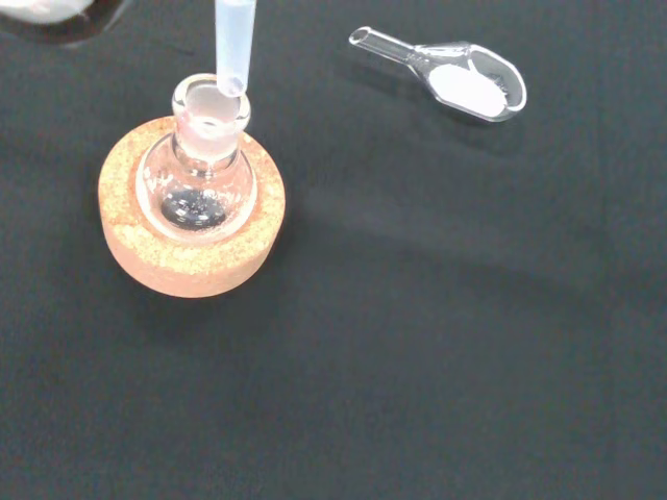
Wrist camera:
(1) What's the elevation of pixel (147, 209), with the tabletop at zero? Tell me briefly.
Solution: Its height is 3 cm.
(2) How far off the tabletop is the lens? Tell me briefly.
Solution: The camera is at 28 cm.
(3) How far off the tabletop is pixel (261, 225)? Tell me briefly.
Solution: Its height is 3 cm.
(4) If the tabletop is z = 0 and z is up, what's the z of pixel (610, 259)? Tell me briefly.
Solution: It's 0 cm up.
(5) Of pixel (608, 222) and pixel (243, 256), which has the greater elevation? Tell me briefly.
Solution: Pixel (243, 256) is higher.
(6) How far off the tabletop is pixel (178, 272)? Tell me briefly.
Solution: It's 3 cm up.
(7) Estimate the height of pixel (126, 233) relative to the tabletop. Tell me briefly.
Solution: It's 3 cm up.
